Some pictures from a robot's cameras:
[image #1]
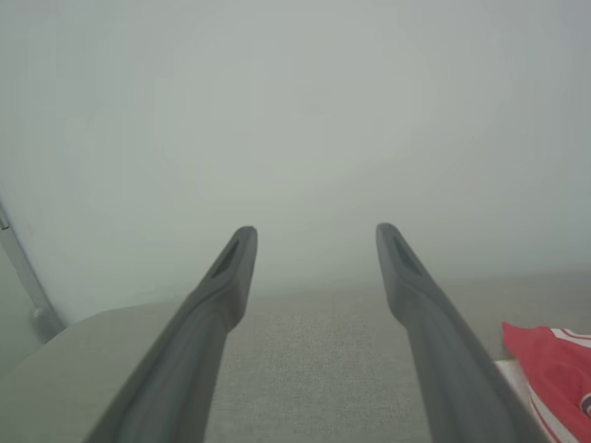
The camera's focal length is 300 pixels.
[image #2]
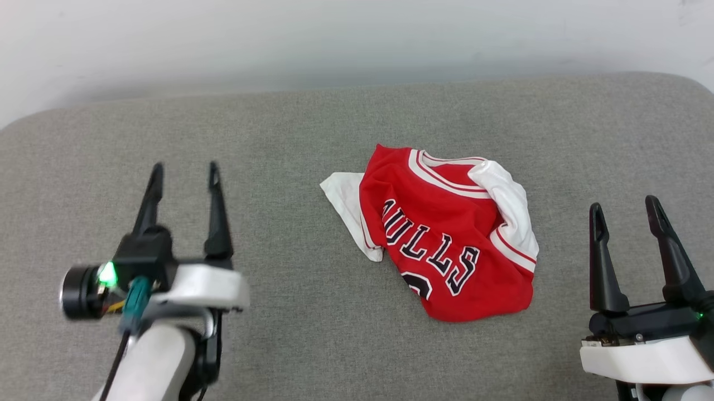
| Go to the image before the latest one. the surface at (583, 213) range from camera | 52.4 cm |
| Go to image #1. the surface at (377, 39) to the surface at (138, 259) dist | 62.3 cm |
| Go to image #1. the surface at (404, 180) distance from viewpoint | 54.1 cm |
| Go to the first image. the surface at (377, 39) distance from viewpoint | 46.3 cm |
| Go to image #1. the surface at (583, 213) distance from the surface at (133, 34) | 89.0 cm |
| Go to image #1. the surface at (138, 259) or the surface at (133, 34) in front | the surface at (133, 34) |
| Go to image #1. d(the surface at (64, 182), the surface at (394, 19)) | 66.9 cm |
